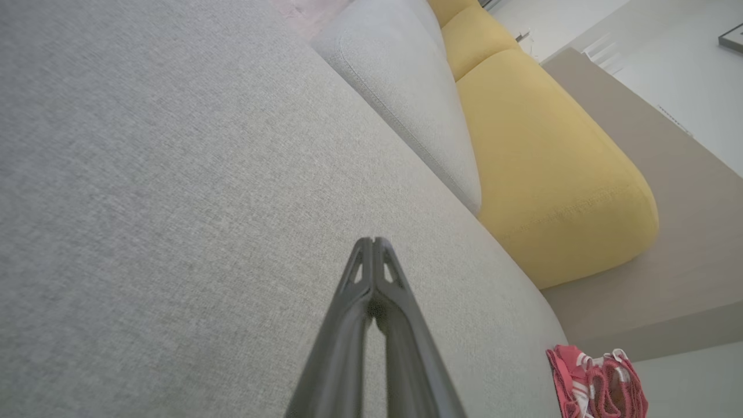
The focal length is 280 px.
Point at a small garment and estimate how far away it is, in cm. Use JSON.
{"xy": [598, 386], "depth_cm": 40.9}
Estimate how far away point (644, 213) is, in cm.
63.0
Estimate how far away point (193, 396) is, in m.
0.124
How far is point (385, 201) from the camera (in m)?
0.290
